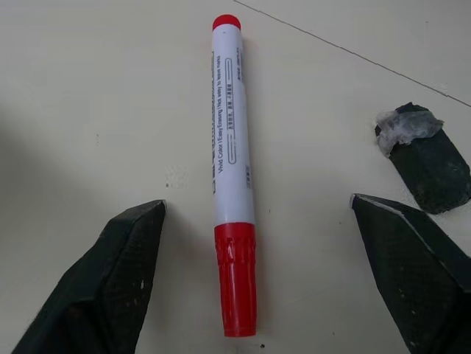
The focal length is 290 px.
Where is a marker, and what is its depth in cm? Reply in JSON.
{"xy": [234, 228], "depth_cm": 9.4}
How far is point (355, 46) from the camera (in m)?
0.148
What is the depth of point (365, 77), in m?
0.139
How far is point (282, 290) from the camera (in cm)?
9.5
